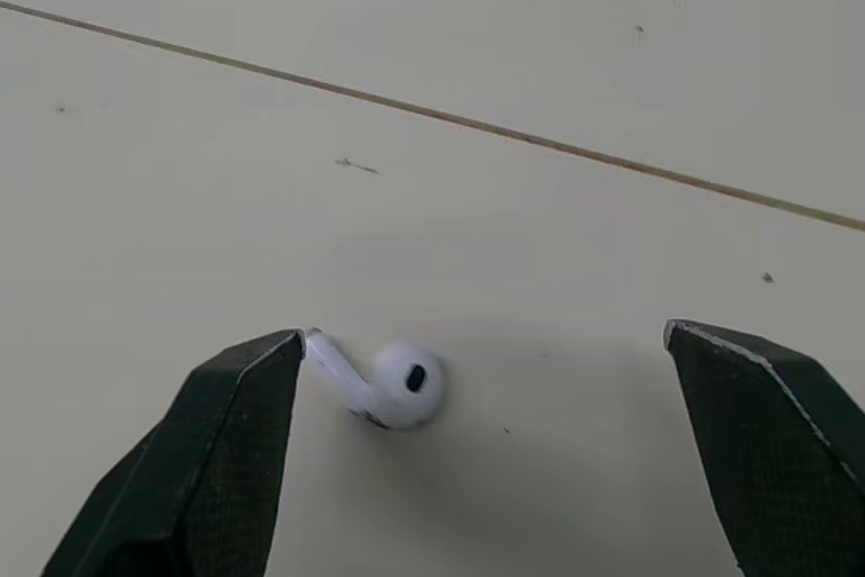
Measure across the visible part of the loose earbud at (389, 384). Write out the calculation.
Physical size: about 2.5 cm
Edges: (329, 376), (445, 393)
Size in pixels = sqrt((445 - 329)^2 + (393 - 376)^2) = 117 px
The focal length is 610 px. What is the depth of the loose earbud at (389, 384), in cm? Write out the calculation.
Depth = focal length * physical size / size in pixels = 610 * 2.5 / 117 = 13.0 cm
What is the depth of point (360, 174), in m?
0.160
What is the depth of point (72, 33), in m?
0.190
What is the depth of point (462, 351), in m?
0.133
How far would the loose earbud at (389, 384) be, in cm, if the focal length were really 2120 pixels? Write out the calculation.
Depth = focal length * physical size / size in pixels = 2120 * 2.5 / 117 = 45.3 cm
